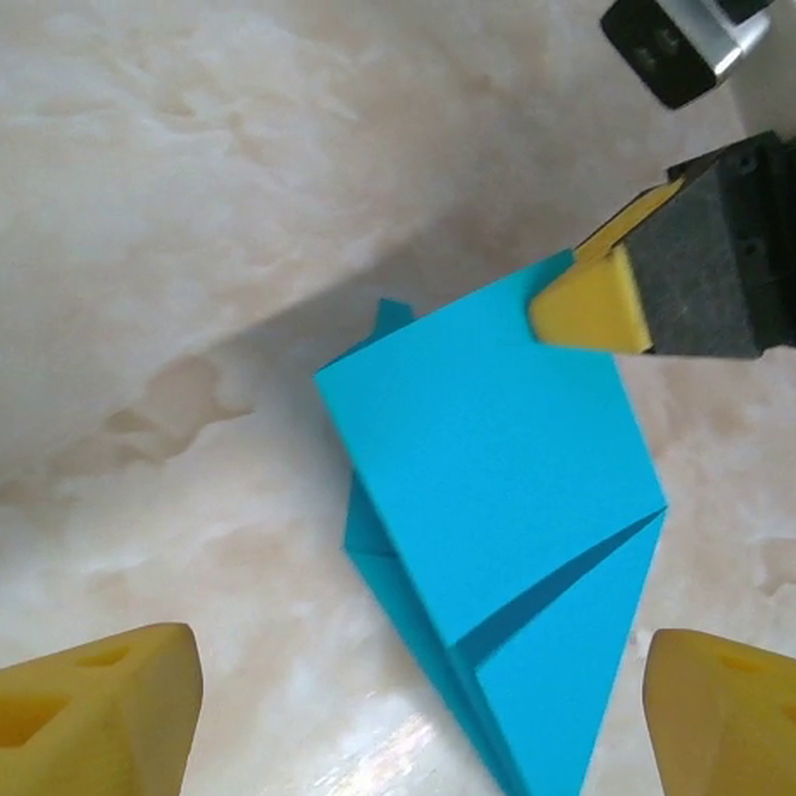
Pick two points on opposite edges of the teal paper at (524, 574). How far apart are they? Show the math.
True size ≈ 16.1 cm
Opposite edges: (427, 316), (592, 752)
Apparent size = sqrt((592 - 427)^2 + (752 - 316)^2) = 466 px
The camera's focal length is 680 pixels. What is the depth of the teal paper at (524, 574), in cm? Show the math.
Depth = focal length * true size / apparent size = 680 * 16.1 / 466 = 23.5 cm
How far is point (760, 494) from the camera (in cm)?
35.6
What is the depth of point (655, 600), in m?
0.299
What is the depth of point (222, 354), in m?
0.226
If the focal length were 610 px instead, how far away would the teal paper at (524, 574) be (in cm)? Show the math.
Depth = focal length * true size / apparent size = 610 * 16.1 / 466 = 21.1 cm
